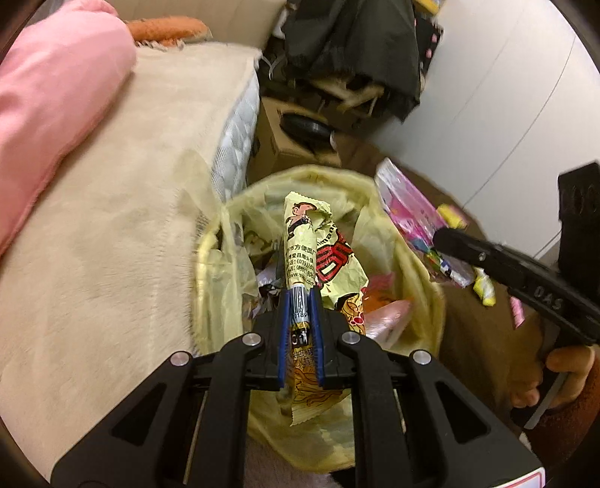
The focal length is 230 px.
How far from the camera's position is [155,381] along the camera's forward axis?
0.171 ft

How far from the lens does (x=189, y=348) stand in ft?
0.336

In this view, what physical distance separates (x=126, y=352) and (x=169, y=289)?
0.149 ft

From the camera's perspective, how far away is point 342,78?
0.854 metres

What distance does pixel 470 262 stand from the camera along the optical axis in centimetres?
12.2

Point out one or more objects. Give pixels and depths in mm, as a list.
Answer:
- crumpled noodle wrapper (319,240): 148 mm
- yellow-lined trash bin (379,240): 236 mm

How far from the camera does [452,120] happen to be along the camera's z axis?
0.866m

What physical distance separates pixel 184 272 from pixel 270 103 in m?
0.950

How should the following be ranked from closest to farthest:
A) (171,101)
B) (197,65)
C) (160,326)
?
1. (160,326)
2. (171,101)
3. (197,65)

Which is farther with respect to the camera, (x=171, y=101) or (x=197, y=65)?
(x=197, y=65)

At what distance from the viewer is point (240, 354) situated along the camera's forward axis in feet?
0.229

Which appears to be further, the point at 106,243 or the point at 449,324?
the point at 449,324

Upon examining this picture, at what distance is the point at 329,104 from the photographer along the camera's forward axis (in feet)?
3.756

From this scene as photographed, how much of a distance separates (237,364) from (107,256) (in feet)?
0.354

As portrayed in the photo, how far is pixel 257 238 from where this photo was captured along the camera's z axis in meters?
0.211

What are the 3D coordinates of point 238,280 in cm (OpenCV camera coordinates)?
(-3.7, 2.5, 13.8)

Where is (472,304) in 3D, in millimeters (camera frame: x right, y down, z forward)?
(238, 88, 238)

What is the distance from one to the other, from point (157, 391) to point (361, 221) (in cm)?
24.0
